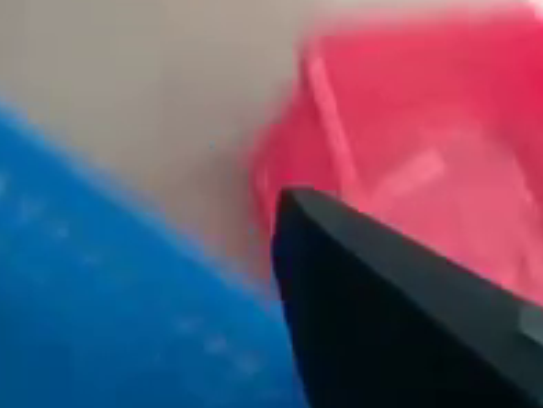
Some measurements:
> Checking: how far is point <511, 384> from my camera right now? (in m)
0.072 m
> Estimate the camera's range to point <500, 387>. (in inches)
2.9 in
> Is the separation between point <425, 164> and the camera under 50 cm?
yes
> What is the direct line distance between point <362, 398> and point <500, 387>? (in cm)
2.2 cm
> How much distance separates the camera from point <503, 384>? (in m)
0.073 m
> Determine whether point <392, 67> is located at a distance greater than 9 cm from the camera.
yes
